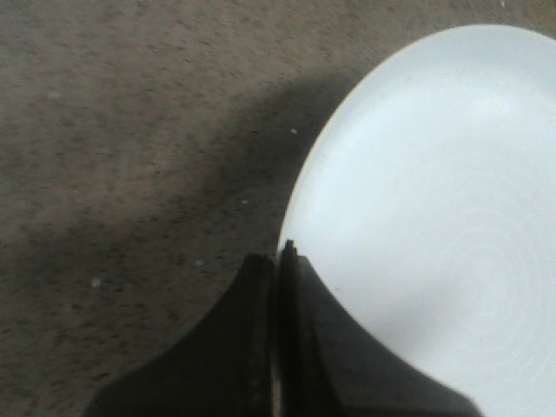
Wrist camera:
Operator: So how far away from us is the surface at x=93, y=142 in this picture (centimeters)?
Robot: 20.8 centimeters, roughly.
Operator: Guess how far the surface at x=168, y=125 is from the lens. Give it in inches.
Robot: Its depth is about 8.8 inches.
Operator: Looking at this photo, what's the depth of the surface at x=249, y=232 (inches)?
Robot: Somewhere near 8.8 inches.
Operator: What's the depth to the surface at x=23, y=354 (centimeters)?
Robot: It's about 17.9 centimeters away.
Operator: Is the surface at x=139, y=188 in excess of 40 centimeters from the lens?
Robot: no
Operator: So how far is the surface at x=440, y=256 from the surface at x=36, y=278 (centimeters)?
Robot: My estimate is 17.1 centimeters.
